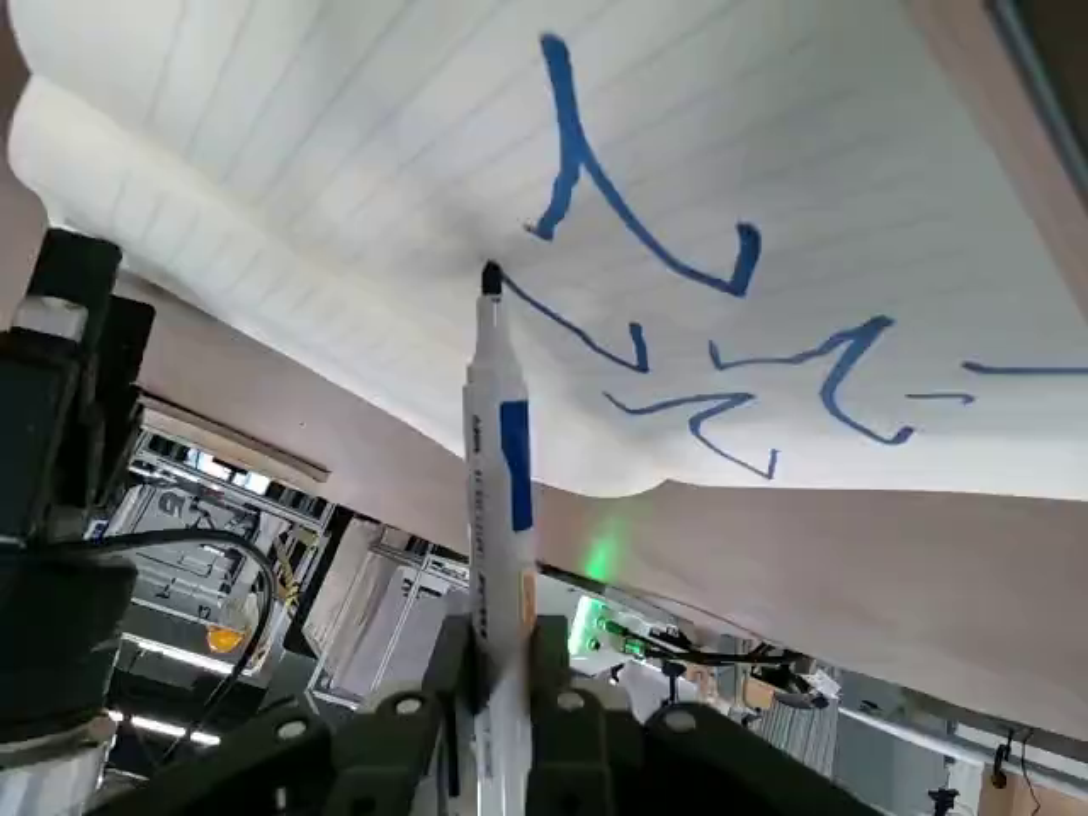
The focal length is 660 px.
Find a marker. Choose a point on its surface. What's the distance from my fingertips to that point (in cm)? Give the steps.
Where the fingertips would meet: at (510, 641), depth ≈ 15.6 cm
Marker: at (497, 398), depth ≈ 12.6 cm
Ahead = object depth − fingertip depth = 12.6 − 15.6 = -3.0 cm
Right of the fingertips ≈ -0.1 cm
Down from the fingertips ≈ -5.7 cm
Straight-line distance = √(ahead² + right² + down²) = √((-3.0)² + (-0.1)² + (-5.7)²) = 6.4 cm
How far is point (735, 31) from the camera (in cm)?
7.3
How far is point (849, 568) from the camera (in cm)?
31.2
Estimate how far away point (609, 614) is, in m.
0.869
